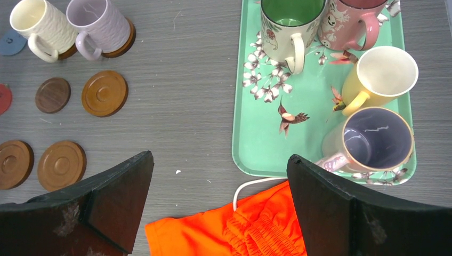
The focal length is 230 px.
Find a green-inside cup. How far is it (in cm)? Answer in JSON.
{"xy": [289, 13], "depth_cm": 44.3}
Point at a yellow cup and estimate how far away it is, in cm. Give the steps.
Pixel: (383, 74)
Endpoints: (362, 55), (386, 103)
Apparent size = √((386 - 362)² + (103 - 55)²) = 54 px
Real size ≈ 8.0 cm
Distance = focal length · real size / apparent size = 230 · 8.0 / 54 = 34.1 cm
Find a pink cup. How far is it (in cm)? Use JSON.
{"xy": [350, 21], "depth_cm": 36.7}
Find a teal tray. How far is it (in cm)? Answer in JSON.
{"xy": [264, 149], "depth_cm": 43.4}
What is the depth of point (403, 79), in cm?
33.8
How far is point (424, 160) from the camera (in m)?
0.389
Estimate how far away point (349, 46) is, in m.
0.415
